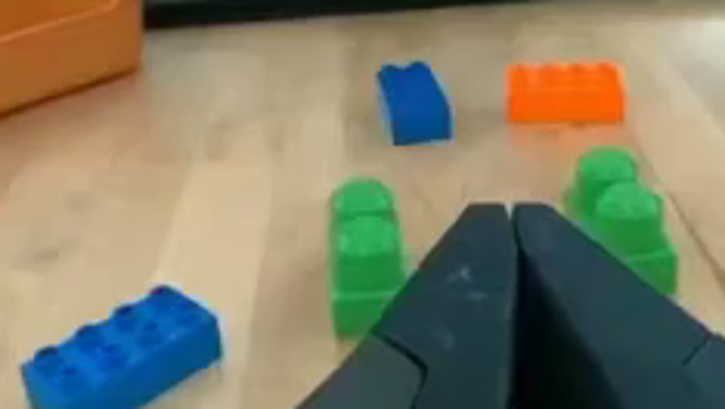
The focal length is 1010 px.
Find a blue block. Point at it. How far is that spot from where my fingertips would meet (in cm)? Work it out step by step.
Where the fingertips would meet: at (507, 269), depth: about 11.0 cm
Blue block: at (91, 379), depth: about 33.9 cm
Ahead = object depth - fingertip depth = 33.9 - 11.0 = 22.9 cm
Right of the fingertips: about -12.0 cm
Down from the fingertips: about 7.8 cm
Straight-line distance = sqrt(ahead^2 + right^2 + down^2) = sqrt(22.9^2 + (-12.0)^2 + 7.8^2) = 27.0 cm
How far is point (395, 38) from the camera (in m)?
0.69
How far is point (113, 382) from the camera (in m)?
0.34
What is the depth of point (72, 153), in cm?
55.4
